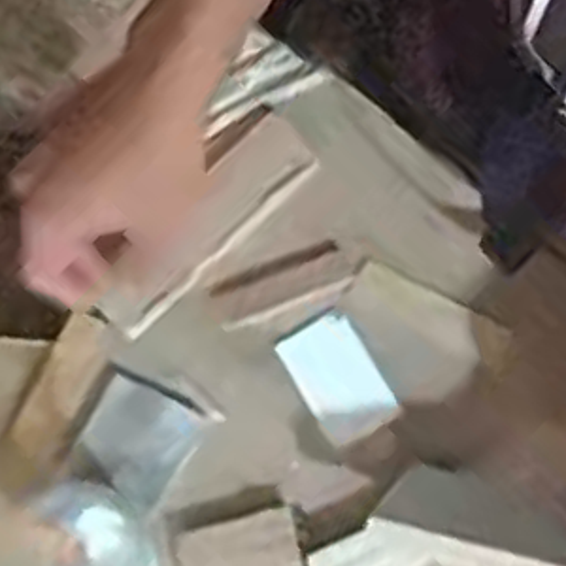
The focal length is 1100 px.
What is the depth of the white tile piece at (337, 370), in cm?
64.0
